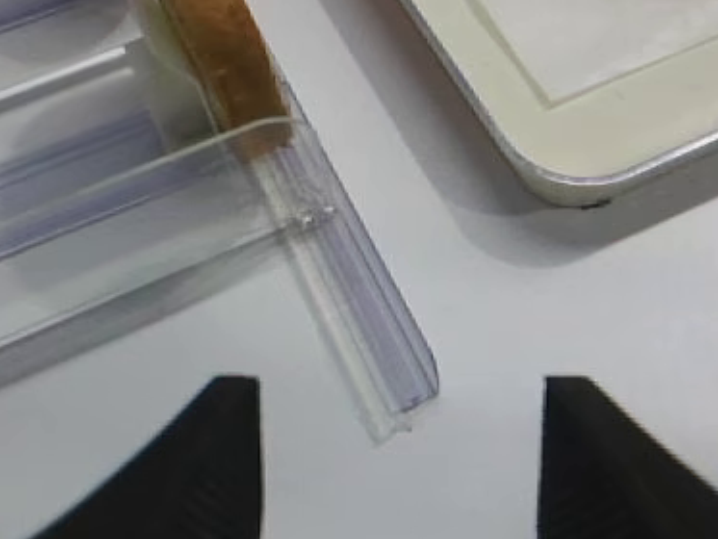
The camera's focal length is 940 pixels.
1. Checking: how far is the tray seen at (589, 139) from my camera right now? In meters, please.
Close to 0.333 m.
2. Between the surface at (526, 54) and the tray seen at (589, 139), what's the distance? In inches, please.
It comes to 1.8 in.
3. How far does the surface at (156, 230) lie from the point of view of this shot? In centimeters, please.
The surface at (156, 230) sits about 33.3 cm away.
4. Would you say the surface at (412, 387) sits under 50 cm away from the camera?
Yep
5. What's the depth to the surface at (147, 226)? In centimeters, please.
It's 33.4 cm away.
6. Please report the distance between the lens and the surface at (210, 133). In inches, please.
The camera is 12.9 in from the surface at (210, 133).
